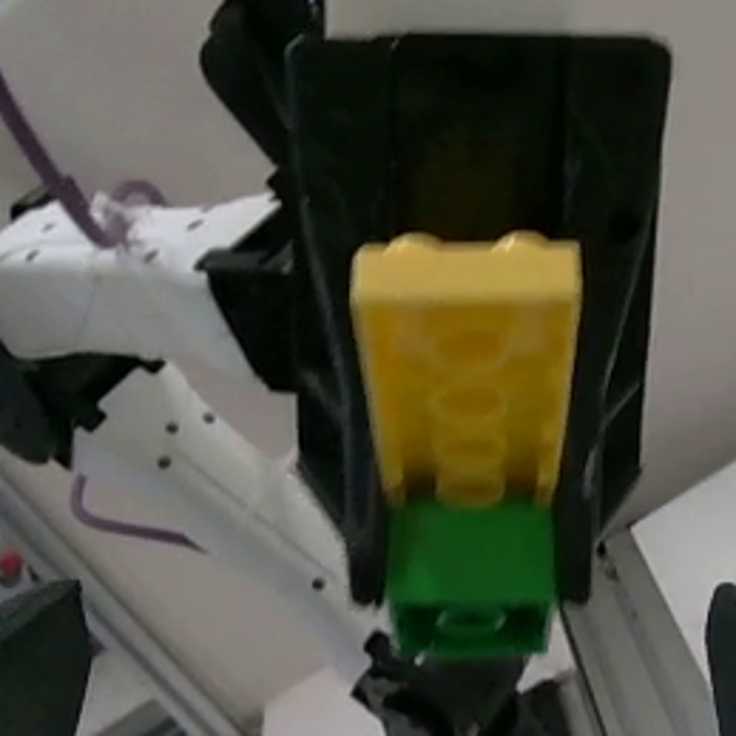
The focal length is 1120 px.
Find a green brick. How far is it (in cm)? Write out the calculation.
Location: (464, 575)
Edge pixels: (387, 578), (552, 578)
Span in pixels = 552 − 387 = 165 px
Actual span ≈ 2.9 cm
Distance = focal length × actual span / span in pixels = 1120 × 2.9 / 165 = 19.7 cm
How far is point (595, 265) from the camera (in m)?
0.226
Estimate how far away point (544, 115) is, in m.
0.238
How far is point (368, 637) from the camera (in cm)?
56.7
